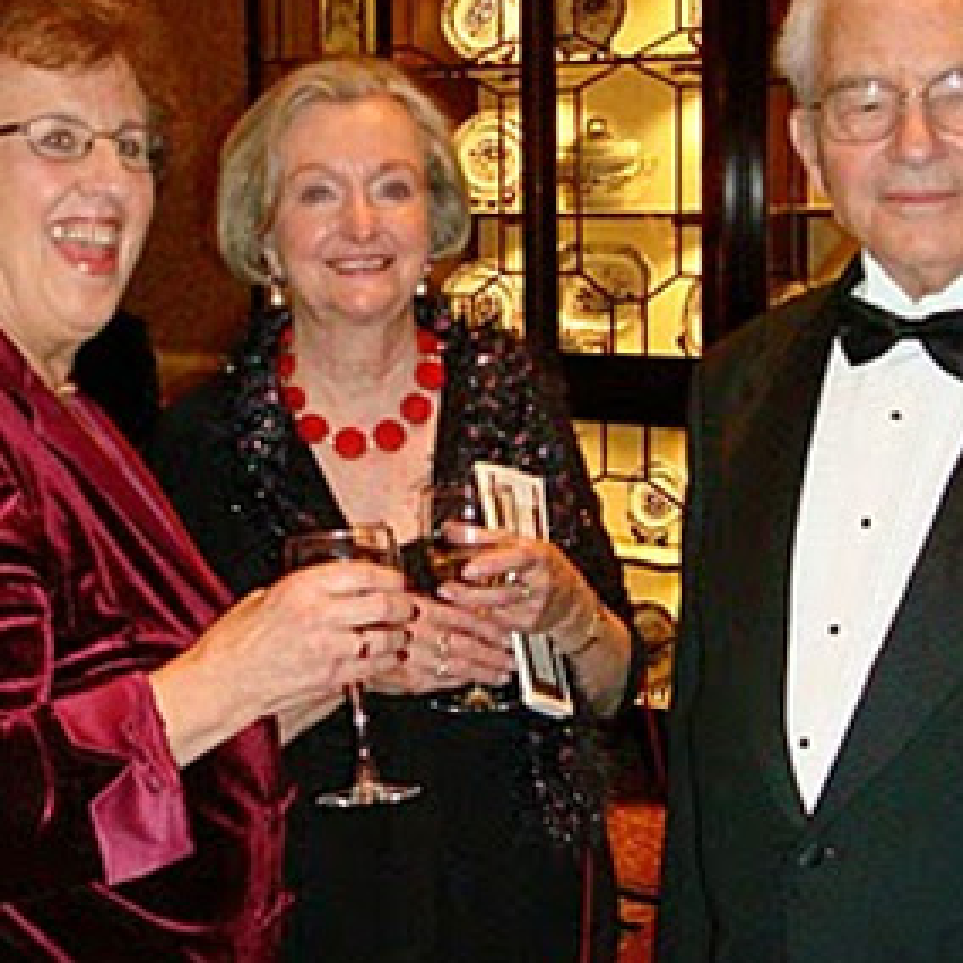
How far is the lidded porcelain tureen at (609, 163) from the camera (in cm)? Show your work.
Endpoints: (603, 117), (603, 209)
Physical size ≈ 21.5 cm
Apparent size = 209 − 117 = 92 px
Focal length ≈ 2030 px
Depth = focal length × physical size / apparent size = 2030 × 21.5 / 92 = 474.4 cm
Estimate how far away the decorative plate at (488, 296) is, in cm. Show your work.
Endpoints: (444, 290), (523, 290)
Physical size ≈ 19.2 cm
Apparent size = 523 − 444 = 79 px
Depth = focal length × physical size / apparent size = 2030 × 19.2 / 79 = 493.4 cm
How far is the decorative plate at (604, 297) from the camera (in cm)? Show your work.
Endpoints: (605, 242), (604, 353)
Physical size ≈ 26.2 cm
Apparent size = √((605 − 604)² + (353 − 242)²) = 111 px
Depth = focal length × physical size / apparent size = 2030 × 26.2 / 111 = 479.2 cm
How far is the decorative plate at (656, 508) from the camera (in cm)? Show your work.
Endpoints: (659, 460), (651, 545)
Physical size ≈ 20.3 cm
Apparent size = √((659 − 651)² + (545 − 460)²) = 85 px
Depth = focal length × physical size / apparent size = 2030 × 20.3 / 85 = 484.8 cm
